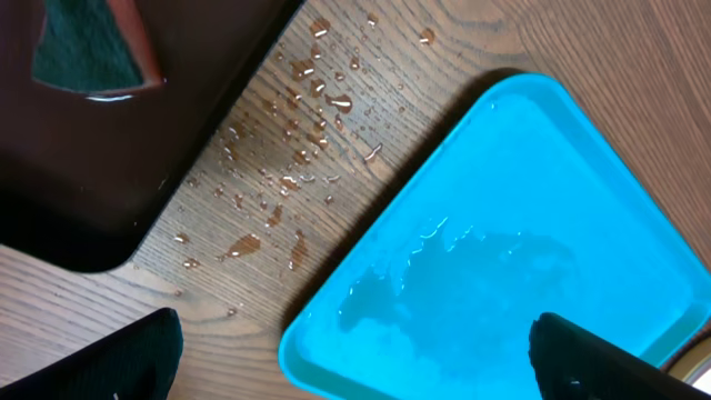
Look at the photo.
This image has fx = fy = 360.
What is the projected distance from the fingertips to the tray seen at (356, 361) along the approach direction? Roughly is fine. 0.15 m
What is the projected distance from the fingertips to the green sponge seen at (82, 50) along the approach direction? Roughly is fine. 0.11 m
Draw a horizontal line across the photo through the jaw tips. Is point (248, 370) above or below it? below
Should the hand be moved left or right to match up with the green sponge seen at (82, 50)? left
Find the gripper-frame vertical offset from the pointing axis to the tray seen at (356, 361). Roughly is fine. 0.19 m down
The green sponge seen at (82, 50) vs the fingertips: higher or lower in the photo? higher
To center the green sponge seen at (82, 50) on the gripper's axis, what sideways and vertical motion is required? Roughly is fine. 0.13 m to the left / 0.06 m up
